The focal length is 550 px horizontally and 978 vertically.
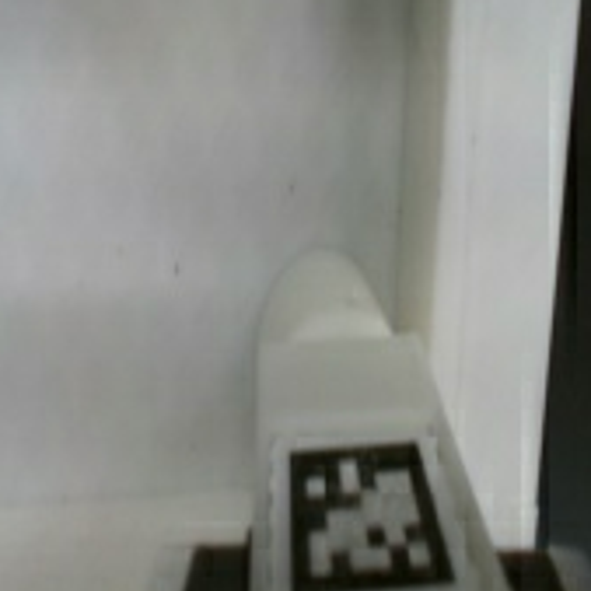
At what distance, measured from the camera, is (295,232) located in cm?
13.4

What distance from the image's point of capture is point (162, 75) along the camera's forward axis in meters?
0.125

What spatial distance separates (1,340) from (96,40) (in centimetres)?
4.4

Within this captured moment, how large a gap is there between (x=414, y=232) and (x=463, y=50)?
0.027 meters

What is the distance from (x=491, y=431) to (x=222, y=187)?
0.225ft

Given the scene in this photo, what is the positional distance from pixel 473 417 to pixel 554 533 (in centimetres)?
6.2

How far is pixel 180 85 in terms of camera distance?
0.126 metres

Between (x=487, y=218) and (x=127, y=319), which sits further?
(x=127, y=319)

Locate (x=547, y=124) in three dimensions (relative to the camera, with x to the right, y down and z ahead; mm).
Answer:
(51, -20, 110)

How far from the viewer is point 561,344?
0.150m

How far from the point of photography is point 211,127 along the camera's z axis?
12.8 cm

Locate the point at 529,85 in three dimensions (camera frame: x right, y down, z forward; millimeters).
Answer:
(47, -24, 108)

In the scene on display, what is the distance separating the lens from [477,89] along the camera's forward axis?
107 millimetres

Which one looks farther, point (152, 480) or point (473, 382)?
point (152, 480)

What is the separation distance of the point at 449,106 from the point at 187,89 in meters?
0.058

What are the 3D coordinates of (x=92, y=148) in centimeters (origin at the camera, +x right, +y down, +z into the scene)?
(-4.5, -1.8, 12.6)

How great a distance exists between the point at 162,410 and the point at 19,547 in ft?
0.118

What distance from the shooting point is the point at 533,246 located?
0.113 m

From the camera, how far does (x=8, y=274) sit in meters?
0.128

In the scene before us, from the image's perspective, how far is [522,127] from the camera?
109 millimetres
